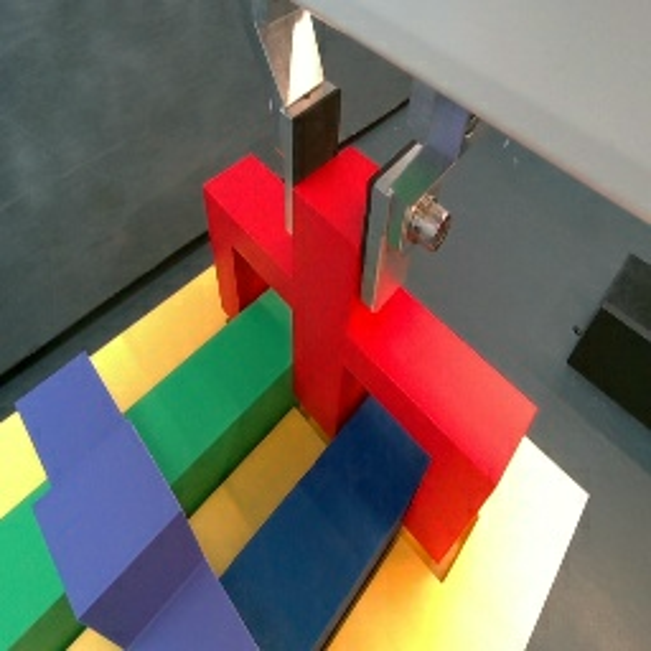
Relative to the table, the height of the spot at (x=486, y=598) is 5 cm.
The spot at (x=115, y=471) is 12 cm above the table.
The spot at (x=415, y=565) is 5 cm above the table.
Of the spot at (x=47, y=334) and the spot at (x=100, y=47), the spot at (x=47, y=334) is lower.
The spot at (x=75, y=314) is 0 cm above the table.
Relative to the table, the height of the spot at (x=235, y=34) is 8 cm.
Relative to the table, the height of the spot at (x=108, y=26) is 11 cm.
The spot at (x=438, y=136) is 18 cm above the table.
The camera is 23 cm above the table.
